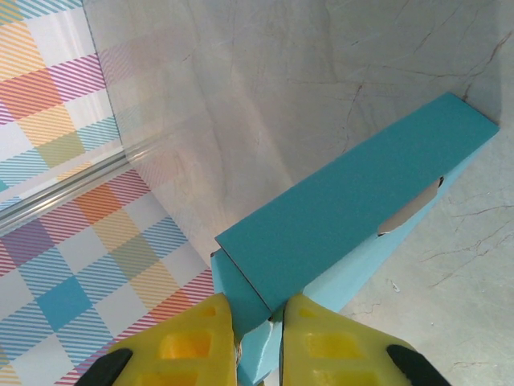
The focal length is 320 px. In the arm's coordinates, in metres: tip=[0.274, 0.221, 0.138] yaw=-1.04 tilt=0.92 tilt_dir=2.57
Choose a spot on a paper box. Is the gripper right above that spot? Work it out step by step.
Paper box: at (313, 241)
Going straight down, the gripper lands at: (258, 313)
Error right in the image ~ -0.003 m
Error up in the image ~ 0.011 m
Image right, in the arm's axes = (cos(yaw), sin(yaw)) = (cos(-1.04), sin(-1.04)) = (0.506, -0.862)
Image up, in the arm's axes = (-sin(yaw), cos(yaw)) = (0.862, 0.506)
Move = error right * image right + error up * image up = -0.003 * (0.506, -0.862) + 0.011 * (0.862, 0.506) = (0.008, 0.008) m
New position = tip + move = (0.274, 0.221) + (0.008, 0.008) = (0.282, 0.229) m
Length of the move = sqrt(0.008**2 + 0.008**2) = 0.011 m
Lined up (within 0.02 m)? 0.011 < 0.02, so yes
